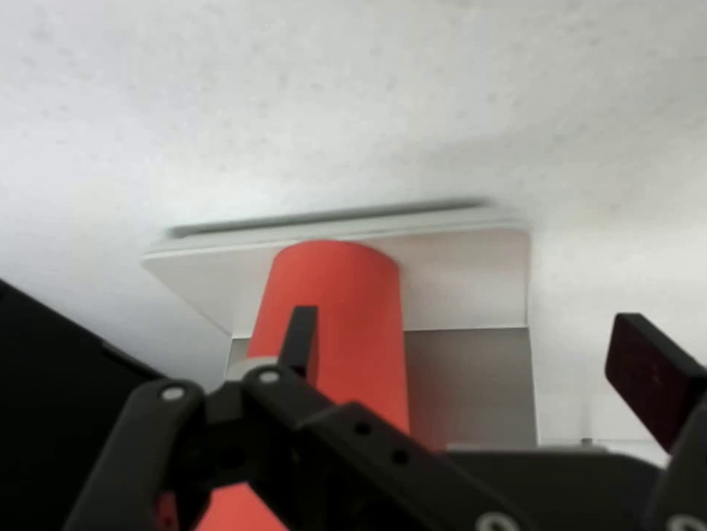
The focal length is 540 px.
Please report the distance between the lens and point (551,67). Roughly is fine. Tell me briefly. -> About 17 centimetres.
How far from the camera would you say point (253,99) is? Roughly is fine. Answer in a sentence. -> I'd say 19 centimetres.
Can you tell how far point (449,423) is from the camera? Roughly is fine. Tell me briefly. -> Roughly 27 centimetres.
Camera-to-point (278,228) range? Roughly is fine. Tell me briefly. -> Depth: 24 centimetres.
I want to know how far point (619,276) is from point (429,368). Roughly is fine. Tell me briefly. -> Estimated: 11 centimetres.
Guess how far point (144,183) is from the lens. Roughly is fine. Answer in a sentence. -> It's roughly 24 centimetres from the lens.
What depth does the camera see point (619,276) at? Roughly is fine. Tell me briefly. -> Maybe 28 centimetres.
